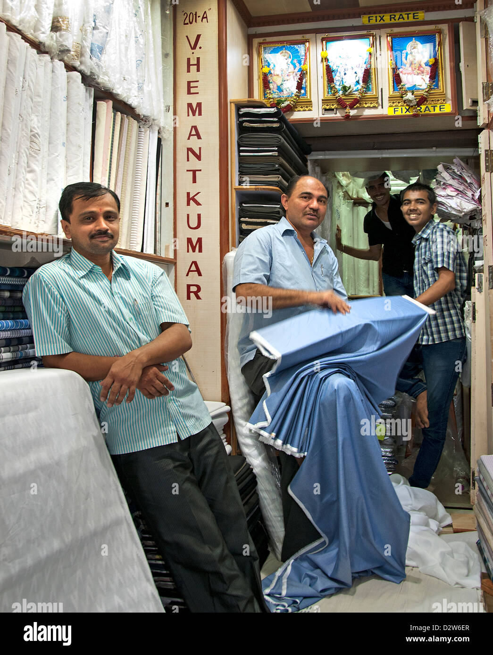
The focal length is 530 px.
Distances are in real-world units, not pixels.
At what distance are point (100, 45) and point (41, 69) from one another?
45cm

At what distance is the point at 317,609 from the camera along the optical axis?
1831 millimetres

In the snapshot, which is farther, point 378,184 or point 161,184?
point 378,184

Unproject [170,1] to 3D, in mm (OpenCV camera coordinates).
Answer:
(-407, -1747, 2863)

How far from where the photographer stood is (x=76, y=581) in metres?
1.29

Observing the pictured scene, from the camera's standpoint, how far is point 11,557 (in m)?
1.14

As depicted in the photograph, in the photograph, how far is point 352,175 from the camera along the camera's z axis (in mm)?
3904

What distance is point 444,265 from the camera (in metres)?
2.89

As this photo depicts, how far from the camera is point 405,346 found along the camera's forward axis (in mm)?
2217

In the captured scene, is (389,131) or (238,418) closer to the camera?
(238,418)

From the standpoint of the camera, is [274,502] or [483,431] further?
[483,431]

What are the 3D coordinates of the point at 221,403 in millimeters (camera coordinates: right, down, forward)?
(-125, 384, 2715)

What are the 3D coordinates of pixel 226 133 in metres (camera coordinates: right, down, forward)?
(-0.11, -1.03, 2.84)

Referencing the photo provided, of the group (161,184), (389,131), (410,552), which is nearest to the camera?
(410,552)

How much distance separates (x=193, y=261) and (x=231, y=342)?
0.50m

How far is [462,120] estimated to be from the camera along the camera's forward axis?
330cm

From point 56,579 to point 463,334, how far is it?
2.44 m

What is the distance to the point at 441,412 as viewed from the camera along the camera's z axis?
116 inches

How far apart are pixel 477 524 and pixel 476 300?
1342 millimetres

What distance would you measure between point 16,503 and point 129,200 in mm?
1510

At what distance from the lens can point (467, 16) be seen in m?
3.20
